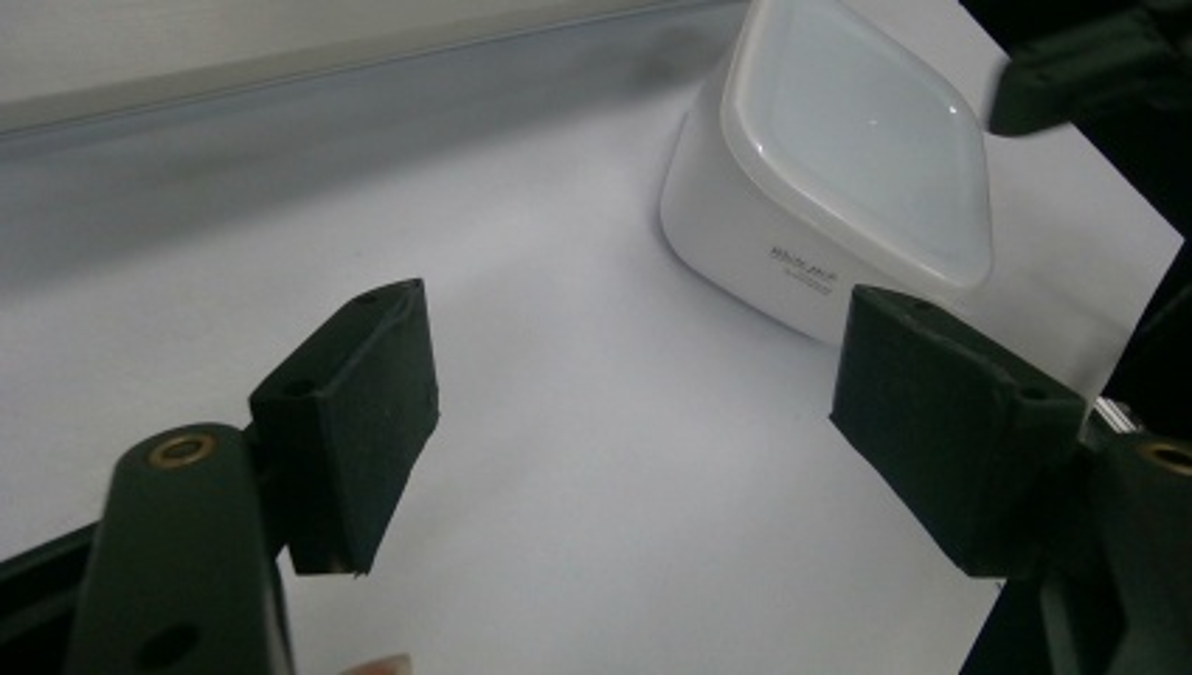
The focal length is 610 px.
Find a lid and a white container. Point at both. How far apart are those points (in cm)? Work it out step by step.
Lid: at (847, 119), depth ≈ 21.7 cm
White container: at (825, 192), depth ≈ 19.3 cm
Gap across the image ≈ 3.6 cm
Depth gap = 21.7 − 19.3 = 2.4 cm
Distance = √(gap across the image² + depth gap²) = √(3.6² + 2.4²) = 4.3 cm
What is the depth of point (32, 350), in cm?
14.2
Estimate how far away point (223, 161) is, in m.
0.182
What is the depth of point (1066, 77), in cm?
17.9
